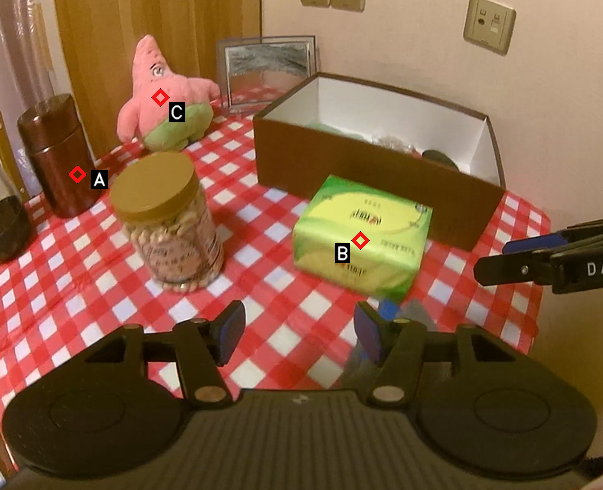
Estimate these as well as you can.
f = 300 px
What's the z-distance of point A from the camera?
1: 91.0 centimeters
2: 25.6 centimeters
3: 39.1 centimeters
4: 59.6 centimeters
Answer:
3: 39.1 centimeters
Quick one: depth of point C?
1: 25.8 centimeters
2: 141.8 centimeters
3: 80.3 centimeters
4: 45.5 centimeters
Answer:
4: 45.5 centimeters
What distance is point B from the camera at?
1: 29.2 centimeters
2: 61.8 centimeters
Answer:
1: 29.2 centimeters
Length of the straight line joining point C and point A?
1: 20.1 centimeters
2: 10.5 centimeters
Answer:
1: 20.1 centimeters
